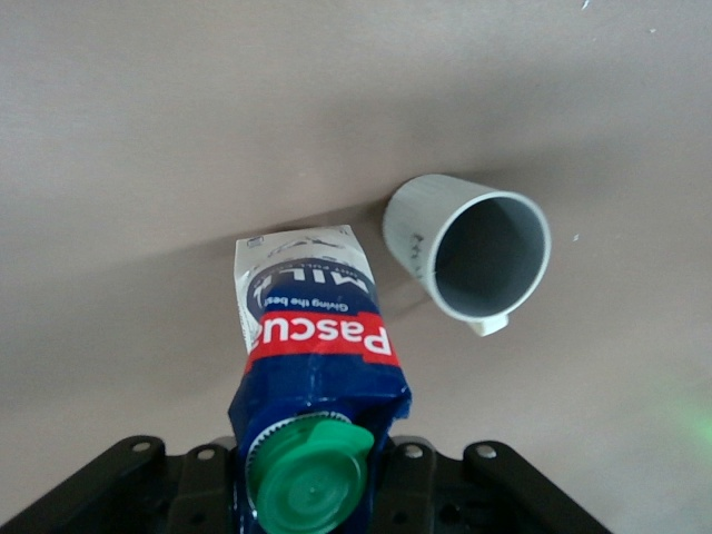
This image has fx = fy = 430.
Q1. Where in the image do you see the milk, and how far from the camera (in inches)?
A1. (314, 368), 5 inches

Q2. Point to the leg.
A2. There isn't a leg in this view.

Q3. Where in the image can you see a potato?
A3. I can't find the potato in this picture.

